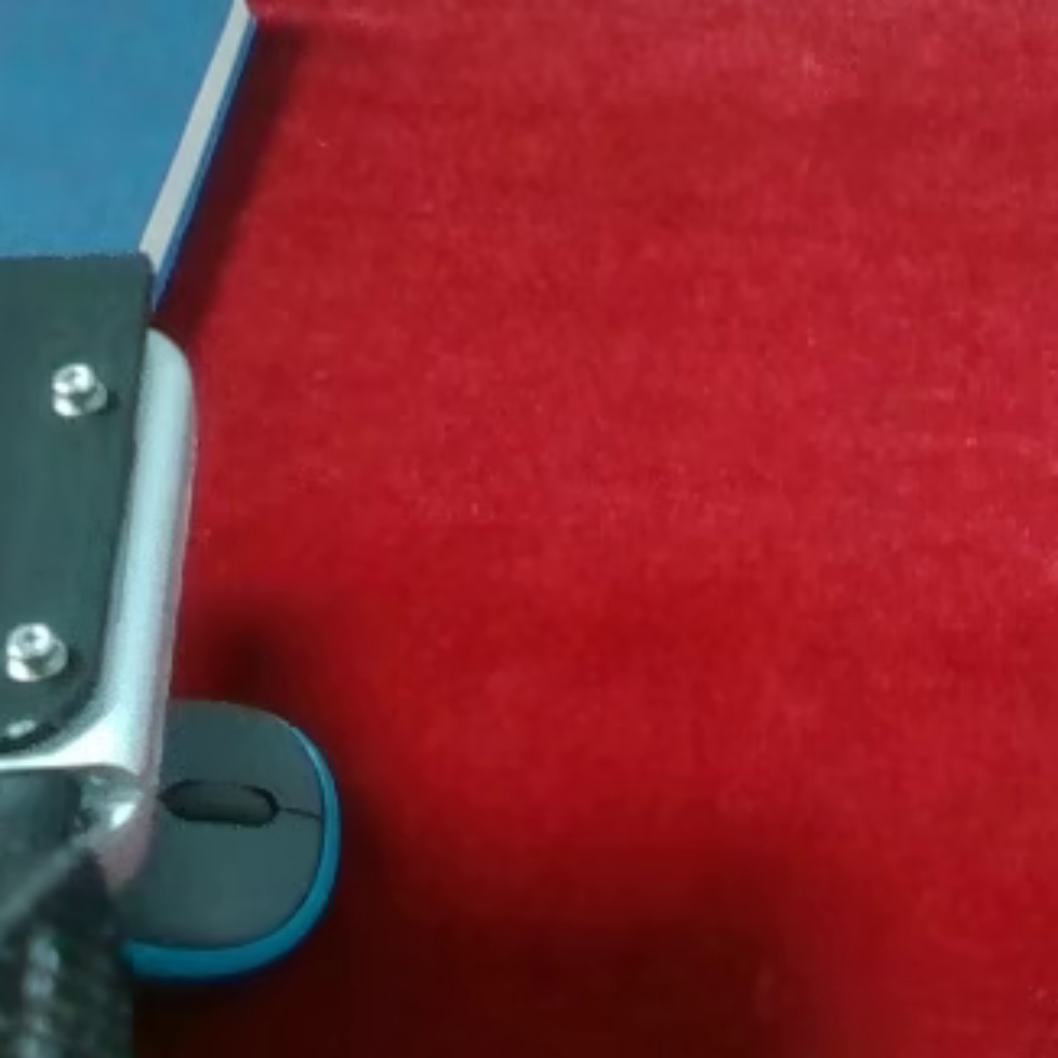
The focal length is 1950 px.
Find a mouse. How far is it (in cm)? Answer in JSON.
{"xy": [241, 874], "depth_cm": 36.5}
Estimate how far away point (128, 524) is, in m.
0.264
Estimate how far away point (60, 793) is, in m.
0.250
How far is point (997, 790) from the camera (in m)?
0.393
